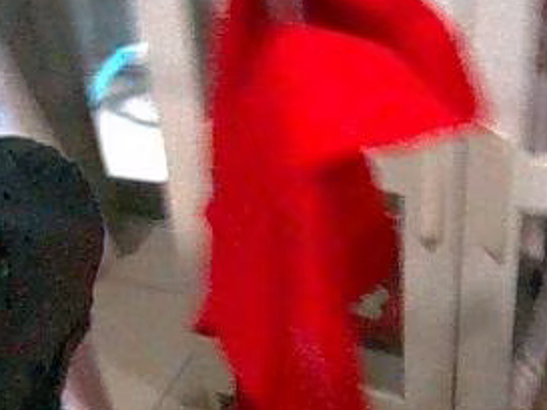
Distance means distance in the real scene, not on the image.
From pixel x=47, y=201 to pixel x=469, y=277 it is 83.7 centimetres.
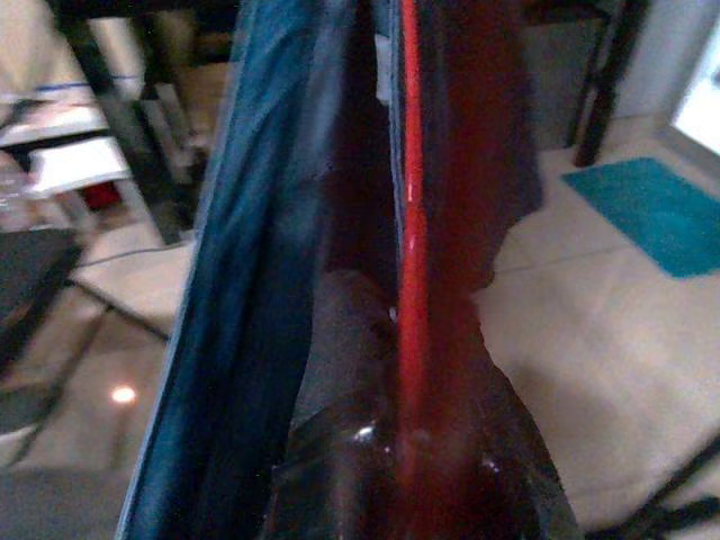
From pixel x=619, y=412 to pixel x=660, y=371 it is 12.7 centimetres.
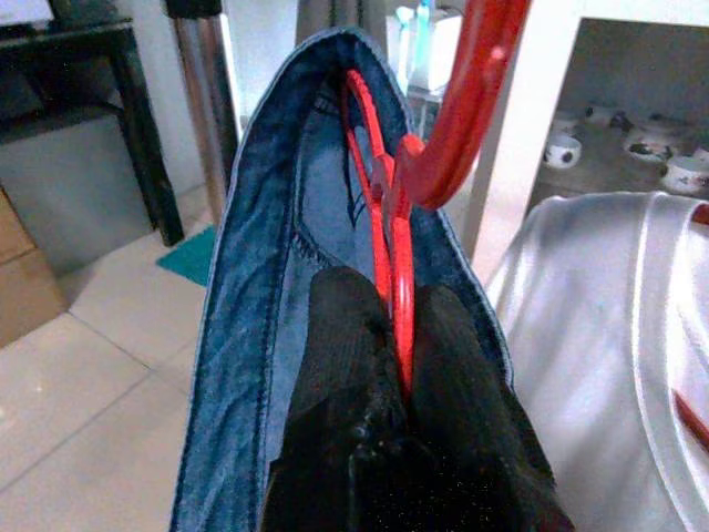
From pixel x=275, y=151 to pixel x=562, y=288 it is 21.1 centimetres.
